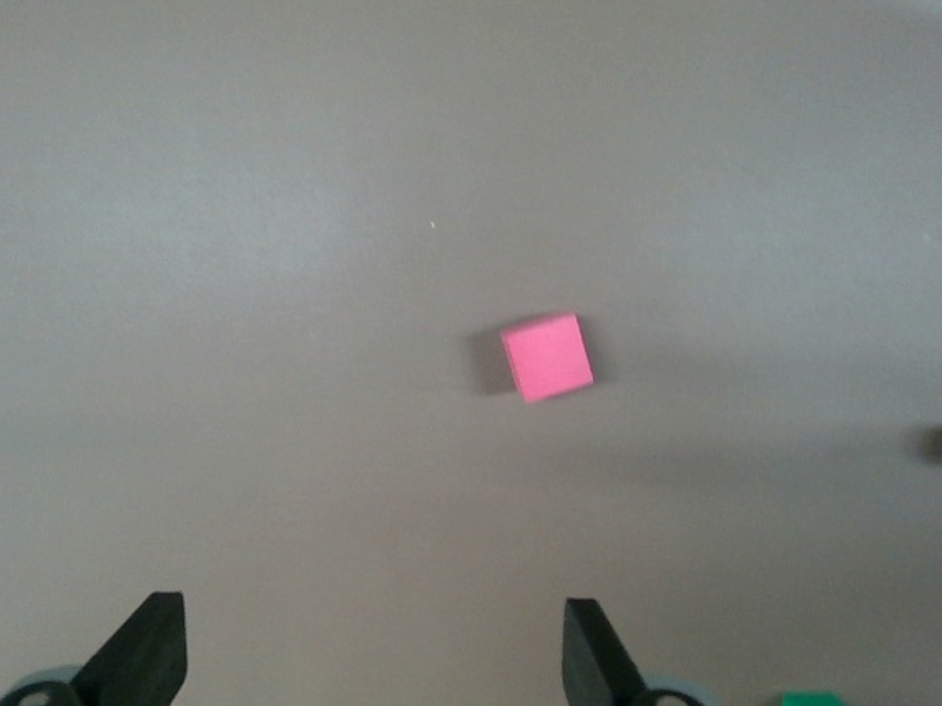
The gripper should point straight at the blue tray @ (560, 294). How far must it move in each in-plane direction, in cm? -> blue tray not found
left/right distance from the fingertips to the pink cube @ (547, 356)
Answer in cm. -> 11.8 centimeters to the right
